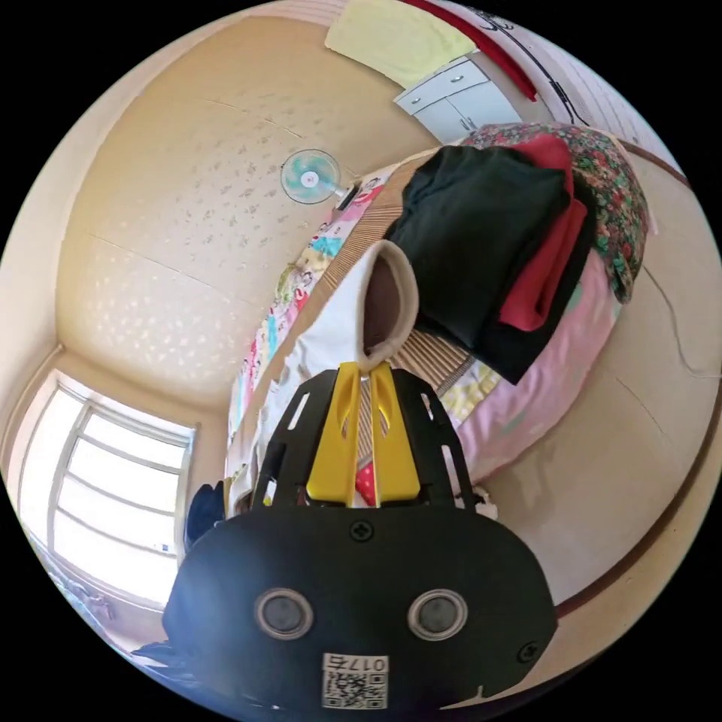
the surface at (x=487, y=426) → the surface at (x=269, y=277) length:
223 centimeters
the surface at (x=226, y=387) → the surface at (x=347, y=211) length:
247 centimeters
the surface at (x=318, y=283) → the surface at (x=304, y=280) length:
36 centimeters
nearest to cam (the surface at (x=226, y=387)|the surface at (x=269, y=277)):
the surface at (x=269, y=277)
